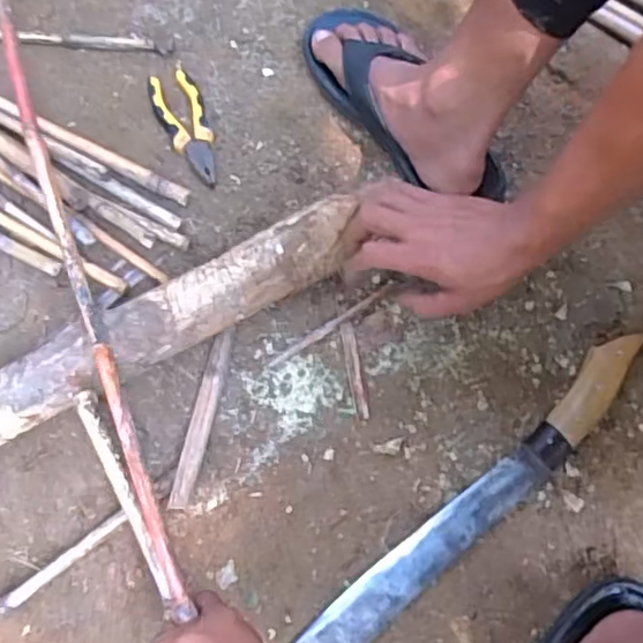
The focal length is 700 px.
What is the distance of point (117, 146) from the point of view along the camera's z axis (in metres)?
0.73

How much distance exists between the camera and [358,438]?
0.66 meters

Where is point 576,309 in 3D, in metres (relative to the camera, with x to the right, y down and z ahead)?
(0.246, -0.012, 0.689)

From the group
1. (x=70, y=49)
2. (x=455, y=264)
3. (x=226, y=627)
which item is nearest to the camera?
(x=226, y=627)

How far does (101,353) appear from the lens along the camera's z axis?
1.805 feet

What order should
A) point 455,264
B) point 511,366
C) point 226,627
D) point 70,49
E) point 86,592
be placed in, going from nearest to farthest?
point 226,627, point 455,264, point 86,592, point 511,366, point 70,49

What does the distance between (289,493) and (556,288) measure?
32.5 cm

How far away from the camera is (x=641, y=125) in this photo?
15.83 inches

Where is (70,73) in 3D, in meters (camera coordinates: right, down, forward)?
(-0.284, -0.281, 0.770)

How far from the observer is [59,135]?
693mm

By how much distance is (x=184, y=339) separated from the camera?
611mm

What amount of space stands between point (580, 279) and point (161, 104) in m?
0.47

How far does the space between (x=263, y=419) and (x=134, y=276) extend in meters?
0.19

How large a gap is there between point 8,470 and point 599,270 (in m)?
0.59

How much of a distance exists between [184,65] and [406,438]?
47.3cm

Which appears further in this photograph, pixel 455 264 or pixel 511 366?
pixel 511 366

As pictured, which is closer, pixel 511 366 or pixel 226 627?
pixel 226 627

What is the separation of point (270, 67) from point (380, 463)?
17.68 inches

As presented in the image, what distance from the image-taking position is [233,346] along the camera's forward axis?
660 millimetres

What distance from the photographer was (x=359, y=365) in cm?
67.5

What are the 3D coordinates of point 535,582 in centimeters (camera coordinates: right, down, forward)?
(18.9, 23.1, 64.2)

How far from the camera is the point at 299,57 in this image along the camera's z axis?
77.7cm

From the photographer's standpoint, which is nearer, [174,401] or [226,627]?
[226,627]
